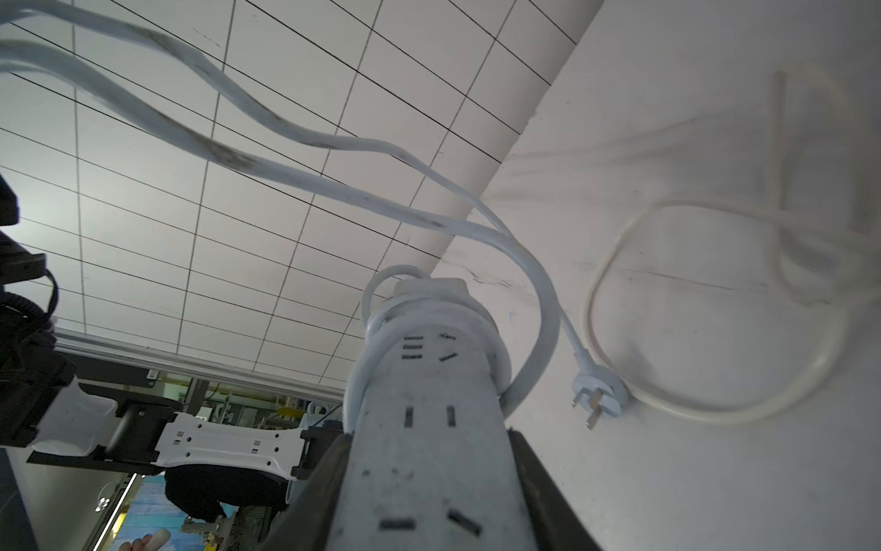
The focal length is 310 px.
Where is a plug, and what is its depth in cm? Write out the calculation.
Pixel: (601, 391)
Edge pixels: (571, 401), (612, 372)
Size in the image = sqrt((612 - 571)**2 + (401 - 372)**2) = 50 px
True size ~ 4.0 cm
Distance = focal length * true size / size in the image = 310 * 4.0 / 50 = 24.8 cm
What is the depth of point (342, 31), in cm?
43.5
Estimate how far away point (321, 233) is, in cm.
60.3
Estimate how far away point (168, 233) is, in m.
0.561
